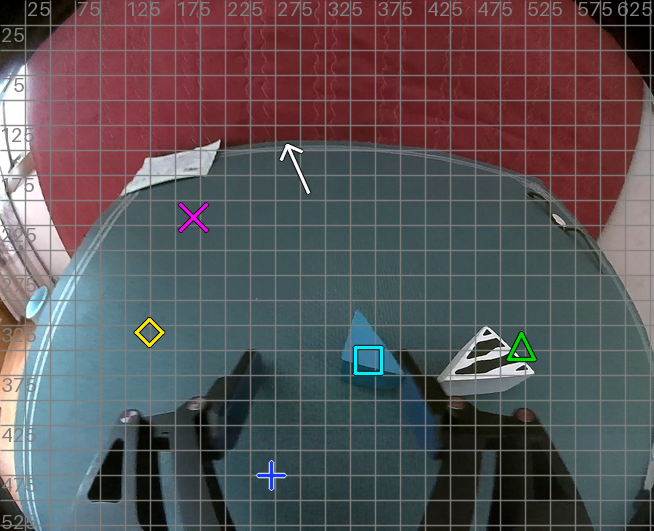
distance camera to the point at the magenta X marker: 0.208 meters
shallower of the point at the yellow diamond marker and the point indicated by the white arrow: the point at the yellow diamond marker
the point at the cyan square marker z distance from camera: 0.102 meters
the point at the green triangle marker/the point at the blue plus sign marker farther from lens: the point at the green triangle marker
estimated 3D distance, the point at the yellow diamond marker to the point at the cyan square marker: 0.134 meters
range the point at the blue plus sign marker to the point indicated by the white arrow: 0.374 meters
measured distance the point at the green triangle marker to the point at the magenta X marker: 0.291 meters
